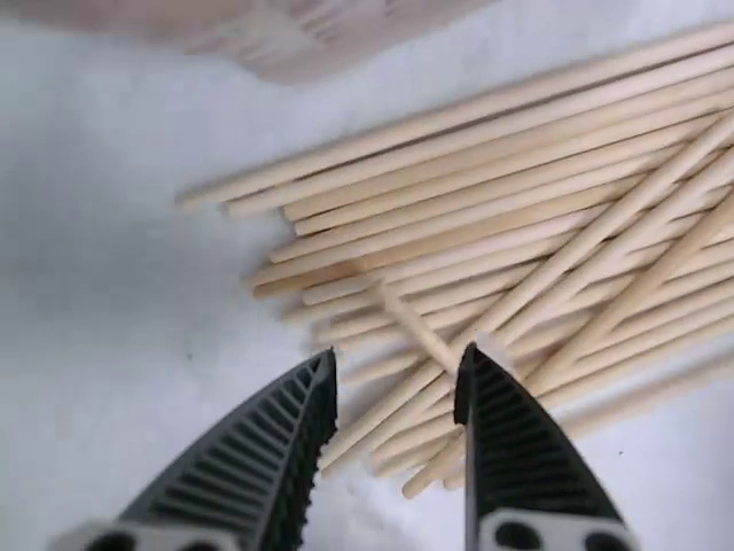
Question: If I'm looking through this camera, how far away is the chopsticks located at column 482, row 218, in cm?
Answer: 16.5 cm

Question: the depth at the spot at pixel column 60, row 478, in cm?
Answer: 20.6 cm

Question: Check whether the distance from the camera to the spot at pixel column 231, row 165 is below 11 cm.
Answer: No

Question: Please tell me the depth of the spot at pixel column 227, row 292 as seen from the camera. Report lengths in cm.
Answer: 18.1 cm

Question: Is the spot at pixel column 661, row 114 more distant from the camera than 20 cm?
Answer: No

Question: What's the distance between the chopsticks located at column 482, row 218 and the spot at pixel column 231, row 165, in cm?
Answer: 8.3 cm

